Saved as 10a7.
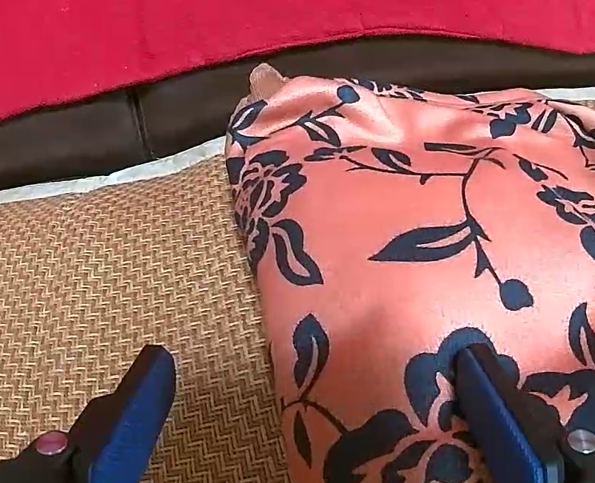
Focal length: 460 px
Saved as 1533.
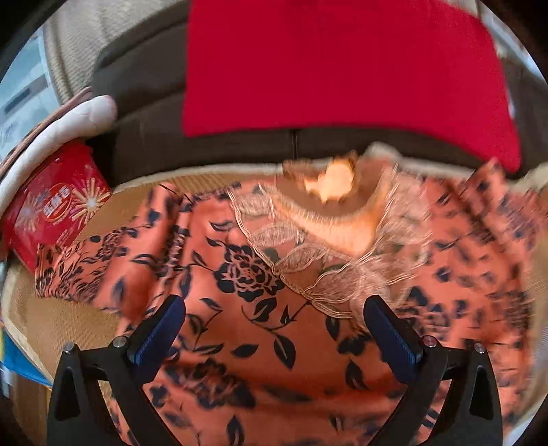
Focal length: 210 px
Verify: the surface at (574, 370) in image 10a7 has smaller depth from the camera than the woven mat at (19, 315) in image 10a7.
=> yep
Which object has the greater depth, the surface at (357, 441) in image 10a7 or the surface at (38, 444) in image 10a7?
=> the surface at (357, 441) in image 10a7
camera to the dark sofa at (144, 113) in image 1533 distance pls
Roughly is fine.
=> 37 cm
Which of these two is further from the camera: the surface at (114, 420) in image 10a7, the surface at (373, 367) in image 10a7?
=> the surface at (373, 367) in image 10a7
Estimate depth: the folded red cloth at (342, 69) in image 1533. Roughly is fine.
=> 28 cm
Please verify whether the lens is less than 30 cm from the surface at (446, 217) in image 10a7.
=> yep
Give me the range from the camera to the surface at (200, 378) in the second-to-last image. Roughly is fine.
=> 20 cm
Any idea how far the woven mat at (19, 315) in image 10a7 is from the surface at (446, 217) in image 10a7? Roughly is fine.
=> 23 cm
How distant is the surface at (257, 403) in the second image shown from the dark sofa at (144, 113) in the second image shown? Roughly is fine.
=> 57 cm
